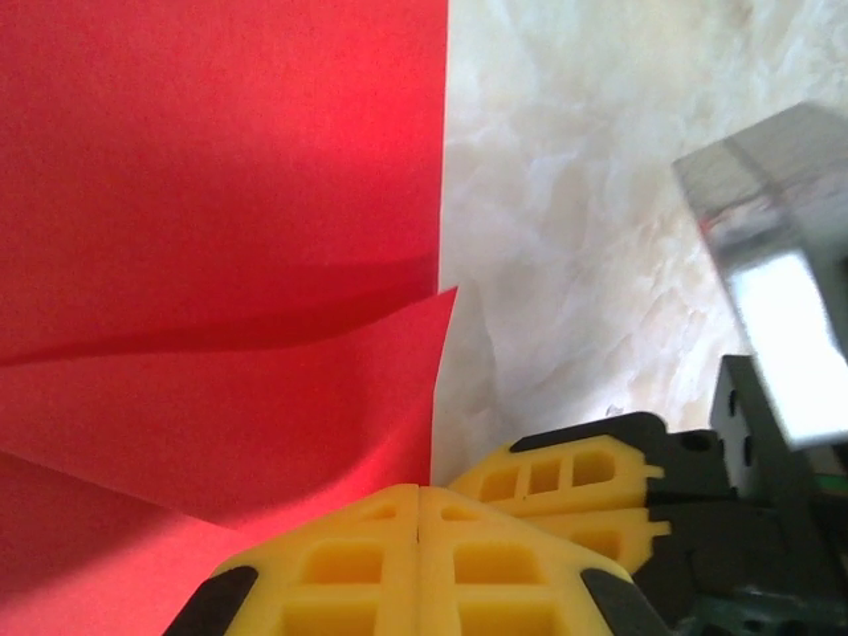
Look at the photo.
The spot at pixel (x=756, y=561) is 7.2 cm above the table.
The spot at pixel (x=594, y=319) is 0.0 cm above the table.
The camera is 8.6 cm above the table.
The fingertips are 2.8 cm off the table.
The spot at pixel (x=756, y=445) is 6.4 cm above the table.
